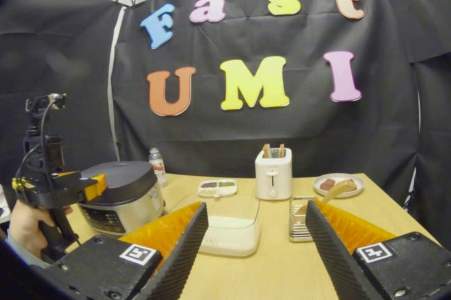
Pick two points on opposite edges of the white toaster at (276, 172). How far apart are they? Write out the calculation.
True size ≈ 12.8 cm
Edge pixels: (255, 172), (292, 172)
Size in the image = 292 − 255 = 37 px
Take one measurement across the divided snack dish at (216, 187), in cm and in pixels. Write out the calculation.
True size ≈ 16.3 cm
Edge pixels: (197, 190), (237, 187)
Size in the image = √((237 − 197)² + (190 − 187)²) = 40 px
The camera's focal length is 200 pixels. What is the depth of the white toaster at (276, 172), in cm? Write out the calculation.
Depth = focal length × true size / size in the image = 200 × 12.8 / 37 = 69.2 cm
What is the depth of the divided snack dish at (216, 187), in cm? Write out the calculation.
Depth = focal length × true size / size in the image = 200 × 16.3 / 40 = 81.5 cm
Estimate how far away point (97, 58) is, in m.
0.89
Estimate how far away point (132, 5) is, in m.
1.06
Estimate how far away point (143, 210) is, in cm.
39.7
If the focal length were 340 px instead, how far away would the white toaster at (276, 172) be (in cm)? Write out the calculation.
Depth = focal length × true size / size in the image = 340 × 12.8 / 37 = 117.6 cm
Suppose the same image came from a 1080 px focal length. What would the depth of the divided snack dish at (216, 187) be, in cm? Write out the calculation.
Depth = focal length × true size / size in the image = 1080 × 16.3 / 40 = 440.1 cm
